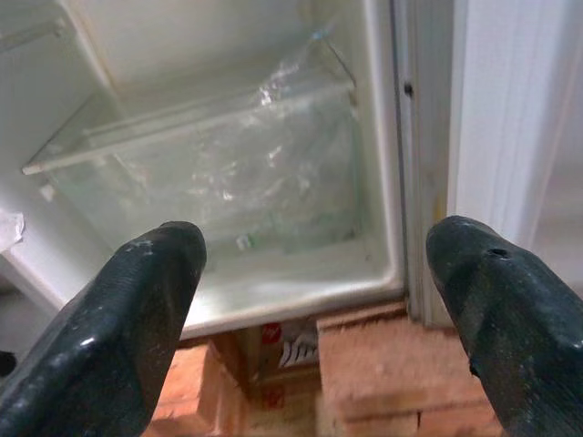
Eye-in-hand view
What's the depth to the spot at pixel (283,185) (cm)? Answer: 47.3 centimetres
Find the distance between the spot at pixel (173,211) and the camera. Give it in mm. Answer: 489 millimetres
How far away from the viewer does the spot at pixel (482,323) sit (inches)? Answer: 3.0 inches
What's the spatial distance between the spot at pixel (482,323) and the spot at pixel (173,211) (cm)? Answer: 46.0 centimetres
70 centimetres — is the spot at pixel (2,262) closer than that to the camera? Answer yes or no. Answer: yes
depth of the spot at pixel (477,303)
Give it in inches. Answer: 3.0 inches
